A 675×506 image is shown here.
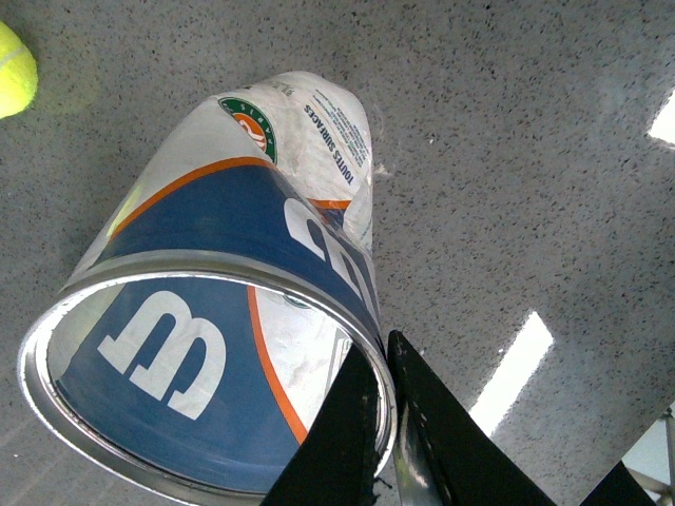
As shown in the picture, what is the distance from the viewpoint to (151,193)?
0.299 feet

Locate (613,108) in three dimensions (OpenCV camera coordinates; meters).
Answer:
(0.167, -0.091, 0.252)

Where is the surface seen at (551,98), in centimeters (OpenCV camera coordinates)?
(13.1, -9.8, 25.5)

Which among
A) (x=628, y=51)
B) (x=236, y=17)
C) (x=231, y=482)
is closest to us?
(x=231, y=482)

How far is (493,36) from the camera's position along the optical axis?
24.8 cm

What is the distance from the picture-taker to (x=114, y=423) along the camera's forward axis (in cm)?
10.3

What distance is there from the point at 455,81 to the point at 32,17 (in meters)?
0.299

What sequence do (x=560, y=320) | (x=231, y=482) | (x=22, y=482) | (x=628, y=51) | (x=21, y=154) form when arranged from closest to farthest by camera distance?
1. (x=231, y=482)
2. (x=628, y=51)
3. (x=560, y=320)
4. (x=21, y=154)
5. (x=22, y=482)

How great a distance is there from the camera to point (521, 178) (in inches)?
10.84

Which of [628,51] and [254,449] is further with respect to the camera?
[628,51]

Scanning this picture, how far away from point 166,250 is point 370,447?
4.7 cm

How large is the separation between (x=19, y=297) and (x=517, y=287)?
0.441m

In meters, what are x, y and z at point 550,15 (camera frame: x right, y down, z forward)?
(0.122, -0.140, 0.240)

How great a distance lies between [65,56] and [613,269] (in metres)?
0.417

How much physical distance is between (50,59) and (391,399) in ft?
1.184

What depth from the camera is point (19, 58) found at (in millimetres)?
283

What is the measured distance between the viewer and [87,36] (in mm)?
295

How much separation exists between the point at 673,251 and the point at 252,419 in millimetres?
298

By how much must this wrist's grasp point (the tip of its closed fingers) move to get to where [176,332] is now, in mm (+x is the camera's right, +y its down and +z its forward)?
(-53, -1, 13)

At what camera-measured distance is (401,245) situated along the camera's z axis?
0.307 meters

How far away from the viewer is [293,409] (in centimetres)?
11.6

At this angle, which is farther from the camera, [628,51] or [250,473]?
[628,51]

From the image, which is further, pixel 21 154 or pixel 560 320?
pixel 21 154

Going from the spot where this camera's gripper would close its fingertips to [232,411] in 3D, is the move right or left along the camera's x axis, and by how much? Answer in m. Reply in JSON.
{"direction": "left", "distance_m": 0.038}

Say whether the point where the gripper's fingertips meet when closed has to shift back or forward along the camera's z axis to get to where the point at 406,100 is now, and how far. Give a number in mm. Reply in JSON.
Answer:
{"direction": "forward", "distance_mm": 168}

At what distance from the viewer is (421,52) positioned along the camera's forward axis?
25.8 cm

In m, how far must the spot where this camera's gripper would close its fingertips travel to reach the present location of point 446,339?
0.243
